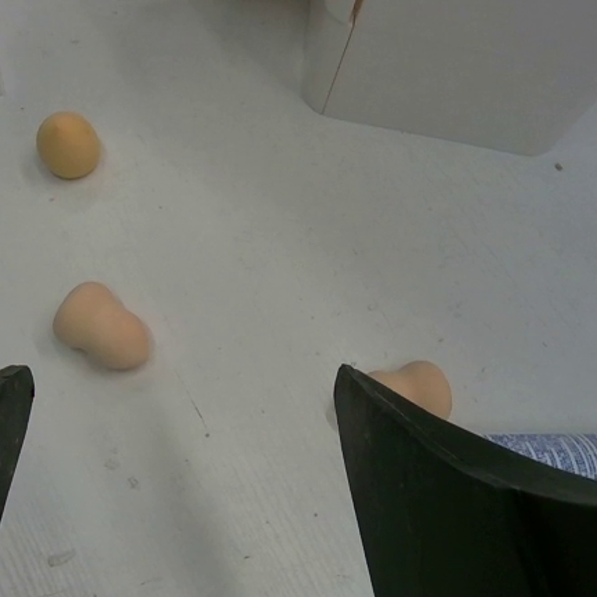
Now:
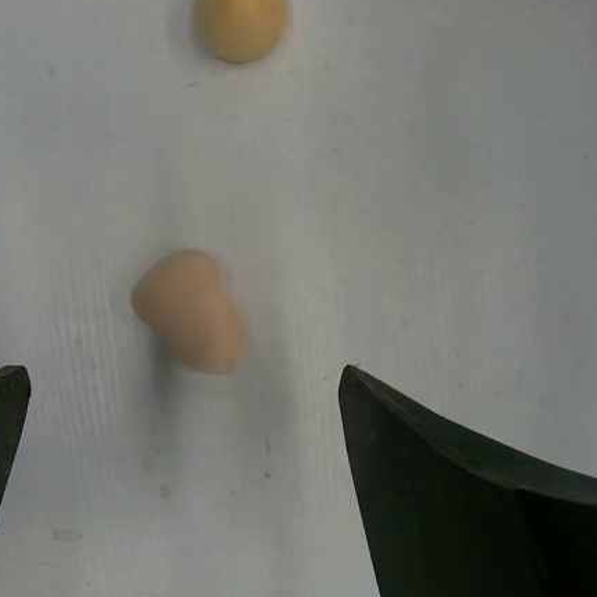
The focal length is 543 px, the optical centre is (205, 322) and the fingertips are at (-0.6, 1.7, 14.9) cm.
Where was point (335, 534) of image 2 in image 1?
[278, 459]
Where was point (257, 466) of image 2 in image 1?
[197, 431]
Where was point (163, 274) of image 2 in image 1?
[70, 297]
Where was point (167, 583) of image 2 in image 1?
[164, 563]
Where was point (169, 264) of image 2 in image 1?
[73, 293]
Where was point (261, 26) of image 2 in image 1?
[85, 146]
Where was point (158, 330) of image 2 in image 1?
[79, 341]
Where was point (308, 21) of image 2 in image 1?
[115, 145]
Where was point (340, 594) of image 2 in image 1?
[305, 507]
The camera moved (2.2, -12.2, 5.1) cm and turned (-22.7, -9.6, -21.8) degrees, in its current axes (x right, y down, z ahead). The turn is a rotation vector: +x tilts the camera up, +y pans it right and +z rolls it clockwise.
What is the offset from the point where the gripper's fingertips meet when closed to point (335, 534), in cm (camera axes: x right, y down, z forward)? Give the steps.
In image 1: (278, 459)
Lens distortion: small
Corrected for the turn = (278, 459) rotated by (22.7, 9.6, 21.8) degrees = (353, 281)
Shift in y = 281 − 534 = -253 px
Pixels from centre = 281 − 322 = -41 px
Depth = (focal length × move down − pixels from centre × move ahead) / shift = (543 × (-12.2) − (-41) × 5.1) / (-253) = (-6624.6 − (-209.1)) / (-253) = -6415.5 / (-253) = 25.4 cm
Right of the camera = (x − centre x) × depth / focal length = (335 − 205) × 25.4 / 543 = 6.1 cm
Down from the camera = (y − centre y) × depth / focal length = (534 − 322) × 25.4 / 543 = 9.9 cm
Offset = (right, down, depth) − fingertips = (6.1, 9.9, 25.4) − (-0.6, 1.7, 14.9) = (6.7, 8.2, 10.5) cm
Would closing now pinch that exact spot? no
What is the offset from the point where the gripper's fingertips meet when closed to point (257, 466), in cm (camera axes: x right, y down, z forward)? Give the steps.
In image 1: (197, 431)
Lens distortion: small
Corrected for the turn = (197, 431) rotated by (22.7, 9.6, 21.8) degrees = (288, 224)
Shift in y = 224 − 466 = -242 px
Pixels from centre = 224 − 322 = -98 px
Depth = (focal length × move down − pixels from centre × move ahead) / shift = (543 × (-12.2) − (-98) × 5.1) / (-242) = (-6624.6 − (-499.8)) / (-242) = -6124.8 / (-242) = 25.3 cm
Right of the camera = (x − centre x) × depth / focal length = (257 − 205) × 25.3 / 543 = 2.4 cm
Down from the camera = (y − centre y) × depth / focal length = (466 − 322) × 25.3 / 543 = 6.7 cm
Offset = (right, down, depth) − fingertips = (2.4, 6.7, 25.3) − (-0.6, 1.7, 14.9) = (3.0, 5.0, 10.4) cm
Would closing now pinch that exact spot? no
